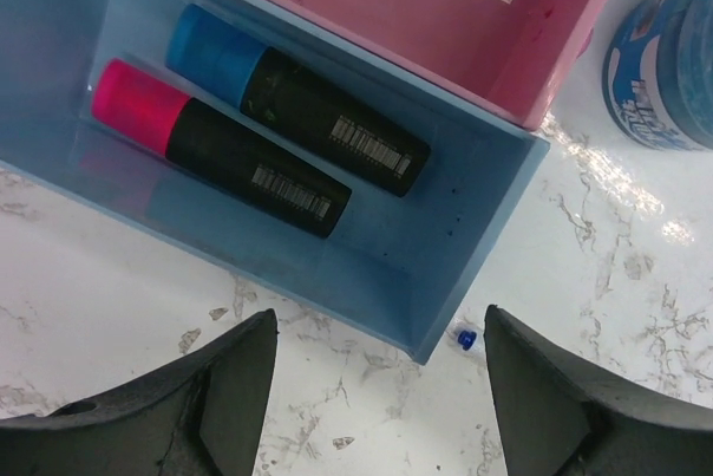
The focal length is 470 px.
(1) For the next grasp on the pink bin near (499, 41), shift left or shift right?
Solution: right
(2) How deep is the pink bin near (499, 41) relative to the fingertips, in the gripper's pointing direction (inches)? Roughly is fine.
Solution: approximately 4 in
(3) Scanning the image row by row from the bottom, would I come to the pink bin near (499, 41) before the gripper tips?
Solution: no
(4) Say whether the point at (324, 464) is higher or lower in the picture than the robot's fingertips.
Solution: lower
